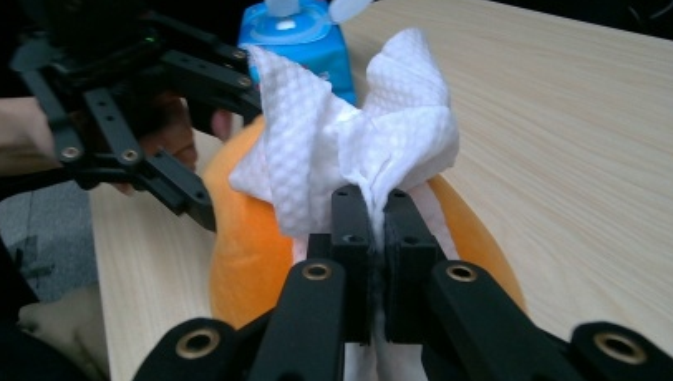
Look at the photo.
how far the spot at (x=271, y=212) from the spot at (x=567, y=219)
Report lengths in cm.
21.8
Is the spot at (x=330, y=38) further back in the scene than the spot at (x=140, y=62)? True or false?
True
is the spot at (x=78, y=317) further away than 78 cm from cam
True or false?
False
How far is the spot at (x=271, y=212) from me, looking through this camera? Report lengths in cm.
11.2
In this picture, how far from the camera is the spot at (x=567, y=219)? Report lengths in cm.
24.2
